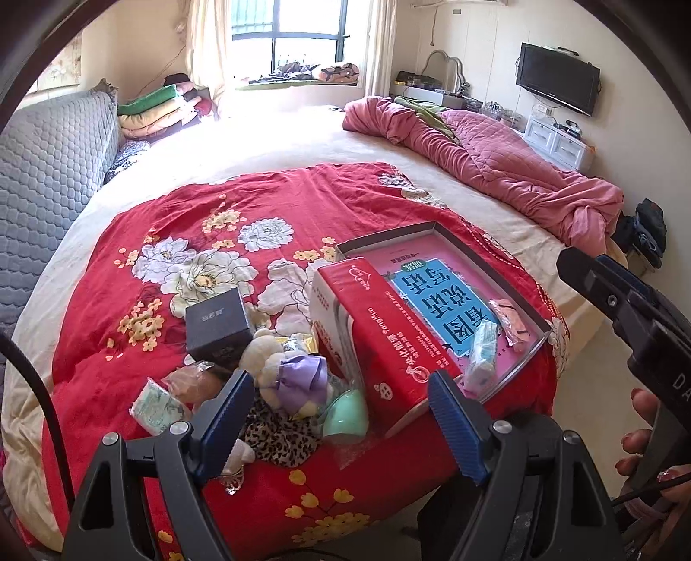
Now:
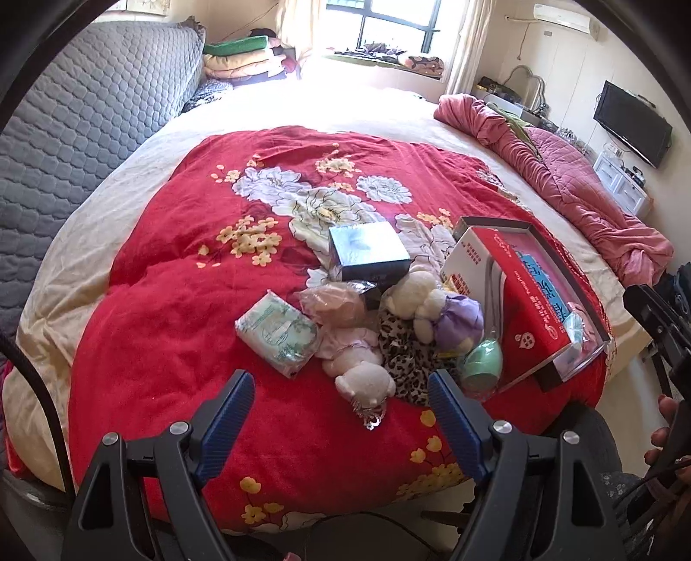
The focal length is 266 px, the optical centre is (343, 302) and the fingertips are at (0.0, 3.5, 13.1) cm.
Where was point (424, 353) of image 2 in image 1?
[282, 416]
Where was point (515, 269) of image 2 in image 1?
[370, 305]
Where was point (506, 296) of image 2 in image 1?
[356, 342]
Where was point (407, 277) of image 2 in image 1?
[248, 346]
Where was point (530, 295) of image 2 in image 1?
[388, 335]
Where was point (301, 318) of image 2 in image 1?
[170, 400]
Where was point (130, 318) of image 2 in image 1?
[68, 414]
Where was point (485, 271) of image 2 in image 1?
[334, 317]
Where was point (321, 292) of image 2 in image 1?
[175, 378]
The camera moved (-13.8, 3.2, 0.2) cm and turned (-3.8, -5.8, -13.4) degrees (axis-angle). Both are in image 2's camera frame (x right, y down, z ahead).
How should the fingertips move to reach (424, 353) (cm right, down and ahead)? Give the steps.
Match in image 1: (282, 416)
Lens distortion: too large to triangulate
Estimated depth ~ 25.0 cm
Right of the camera ~ 8.0 cm
Down from the camera ~ 5.1 cm
Offset = (right, down, depth) - fingertips = (8.0, 5.1, 25.0) - (0.0, 3.5, 13.1) = (8.0, 1.6, 11.9) cm
Is that point where the fingertips would close? no
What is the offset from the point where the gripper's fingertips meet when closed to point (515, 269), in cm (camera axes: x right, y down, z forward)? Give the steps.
Match in image 1: (370, 305)
Lens distortion: too large to triangulate
Estimated depth ~ 24.7 cm
Right of the camera ~ 19.0 cm
Down from the camera ~ -3.6 cm
Offset = (right, down, depth) - fingertips = (19.0, -3.6, 24.7) - (0.0, 3.5, 13.1) = (19.0, -7.1, 11.6) cm
Is that point where the fingertips would close? no
